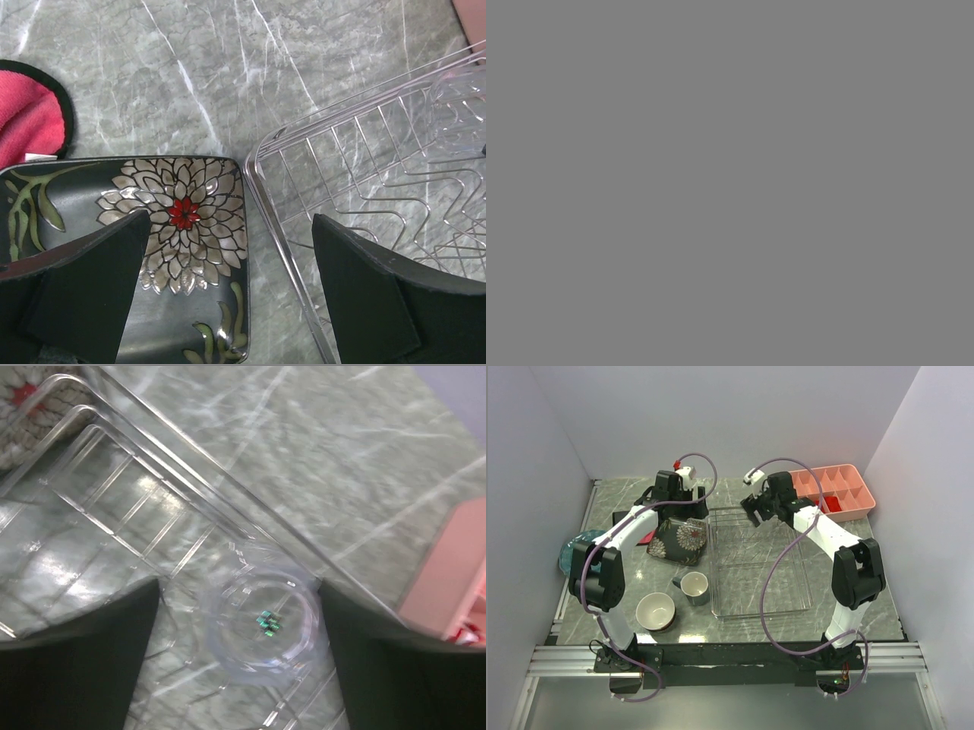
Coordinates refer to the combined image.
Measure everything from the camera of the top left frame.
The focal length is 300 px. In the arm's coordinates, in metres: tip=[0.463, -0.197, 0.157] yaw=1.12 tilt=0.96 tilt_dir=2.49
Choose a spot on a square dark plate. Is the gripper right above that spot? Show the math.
Square dark plate: pixel (182, 226)
Where the gripper would land: (198, 209)
Gap right in the picture ≈ -0.014 m
Gap up in the picture ≈ -0.017 m
Picture right, in the arm's axes = (cos(yaw), sin(yaw)) = (cos(1.12), sin(1.12)) = (0.436, 0.900)
Picture up, in the arm's axes = (-sin(yaw), cos(yaw)) = (-0.900, 0.436)
Move = gap right × picture right + gap up × picture up = -0.014 × (0.436, 0.900) + (-0.017) × (-0.900, 0.436) = (0.009, -0.020) m
Target = tip + move = (0.463, -0.197) + (0.009, -0.020) = (0.472, -0.217) m
Distance to move = √(0.009² + (-0.020)²) = 0.022 m
Lined up (within 0.02 m)? 0.022 ≥ 0.02, so no
